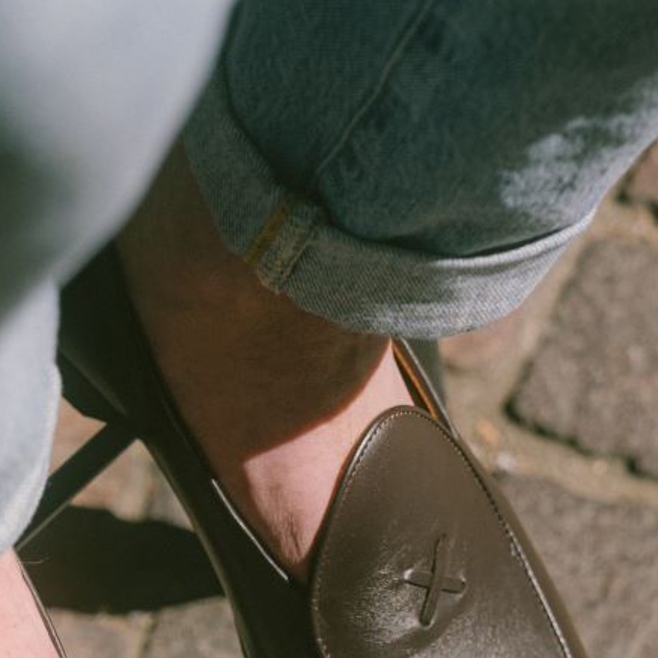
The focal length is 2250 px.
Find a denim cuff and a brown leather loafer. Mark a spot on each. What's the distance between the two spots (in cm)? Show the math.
Denim cuff: at (342, 255), depth ≈ 64.5 cm
Brown leather loafer: at (402, 636), depth ≈ 69.6 cm
Offset in the image plane ≈ 11.1 cm
Depth offset = 69.6 - 64.5 = 5.1 cm
Total distance = √(offset in the image plane² + depth offset²) = √(11.1² + 5.1²) = 12.2 cm
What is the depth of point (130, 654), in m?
0.854
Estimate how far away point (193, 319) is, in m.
0.695
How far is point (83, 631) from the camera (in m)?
0.853
